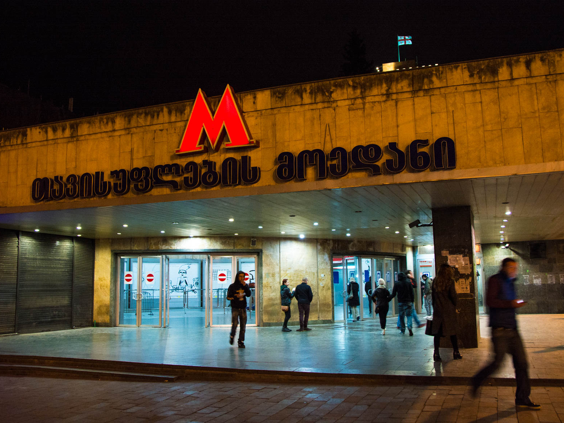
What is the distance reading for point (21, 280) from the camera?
15535mm

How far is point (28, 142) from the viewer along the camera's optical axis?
12.6 meters

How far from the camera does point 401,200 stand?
10341 millimetres

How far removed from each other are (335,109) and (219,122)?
2.58m

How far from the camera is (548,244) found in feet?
67.0

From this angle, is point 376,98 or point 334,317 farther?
point 334,317

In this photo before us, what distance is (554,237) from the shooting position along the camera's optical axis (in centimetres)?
1948

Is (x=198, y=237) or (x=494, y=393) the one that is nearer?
(x=494, y=393)

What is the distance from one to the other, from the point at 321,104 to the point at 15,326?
12121mm

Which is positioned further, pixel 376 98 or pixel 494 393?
pixel 376 98

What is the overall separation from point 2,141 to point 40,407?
8878 mm

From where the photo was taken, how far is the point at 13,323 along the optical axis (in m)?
15.1

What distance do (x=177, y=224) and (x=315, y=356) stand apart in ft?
21.4

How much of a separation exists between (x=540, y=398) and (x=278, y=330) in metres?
9.81

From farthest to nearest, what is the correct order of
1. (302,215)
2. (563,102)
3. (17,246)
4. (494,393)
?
(17,246) → (302,215) → (563,102) → (494,393)

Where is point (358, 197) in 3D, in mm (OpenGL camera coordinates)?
(1603, 302, -9905)

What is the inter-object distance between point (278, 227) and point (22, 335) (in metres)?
8.57

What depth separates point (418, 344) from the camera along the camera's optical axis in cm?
1090

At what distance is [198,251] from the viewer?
17172mm

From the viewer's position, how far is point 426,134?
877cm

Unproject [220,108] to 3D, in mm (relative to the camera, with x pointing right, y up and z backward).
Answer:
(-1333, 2248, -10402)

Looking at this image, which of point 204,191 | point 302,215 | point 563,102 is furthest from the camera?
point 302,215

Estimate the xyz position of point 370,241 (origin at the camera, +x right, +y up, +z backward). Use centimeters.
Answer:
(355, -118, -1891)
